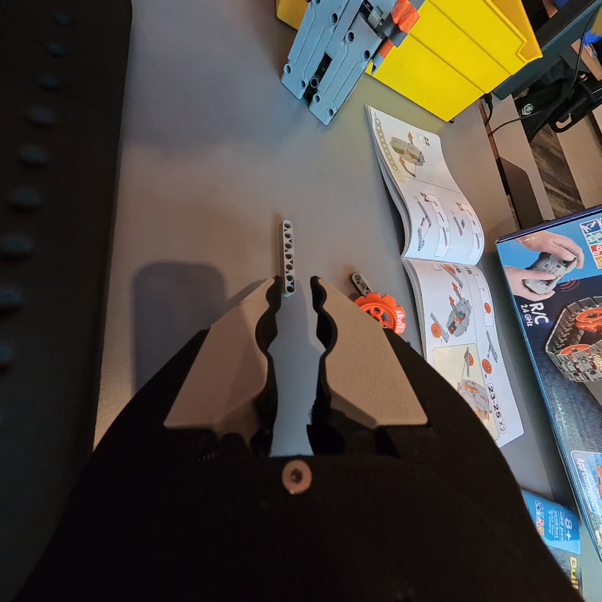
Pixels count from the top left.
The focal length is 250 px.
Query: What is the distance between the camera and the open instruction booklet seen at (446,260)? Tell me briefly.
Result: Approximately 27.0 centimetres.
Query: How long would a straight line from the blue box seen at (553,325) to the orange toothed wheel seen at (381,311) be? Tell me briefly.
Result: approx 21.6 centimetres
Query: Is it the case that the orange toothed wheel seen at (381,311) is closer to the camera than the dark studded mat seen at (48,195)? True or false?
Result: false
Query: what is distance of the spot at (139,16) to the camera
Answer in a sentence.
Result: I'd estimate 17.7 centimetres.
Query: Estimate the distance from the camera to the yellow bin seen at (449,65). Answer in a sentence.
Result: I'd say 28.4 centimetres.
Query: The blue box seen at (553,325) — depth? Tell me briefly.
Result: Somewhere near 25.6 centimetres.
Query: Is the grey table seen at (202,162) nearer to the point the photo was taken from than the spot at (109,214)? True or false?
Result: false
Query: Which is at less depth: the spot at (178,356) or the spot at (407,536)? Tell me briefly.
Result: Looks like the spot at (407,536).
